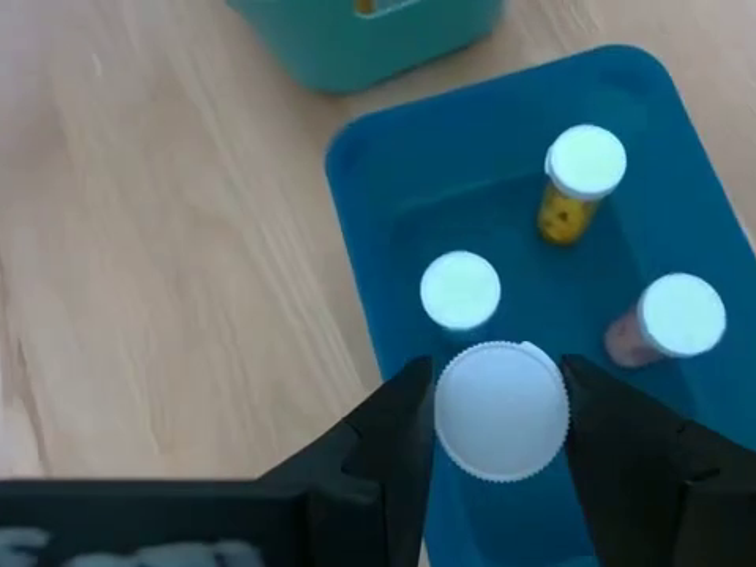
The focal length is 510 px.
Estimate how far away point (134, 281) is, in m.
0.241
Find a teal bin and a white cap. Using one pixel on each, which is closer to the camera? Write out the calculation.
Teal bin: pixel (344, 41), depth ~ 21.6 cm
White cap: pixel (499, 394), depth ~ 9.8 cm
Comparison: 9.8 < 21.6
Closer: white cap
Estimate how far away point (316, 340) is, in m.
0.229
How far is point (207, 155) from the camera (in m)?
0.256
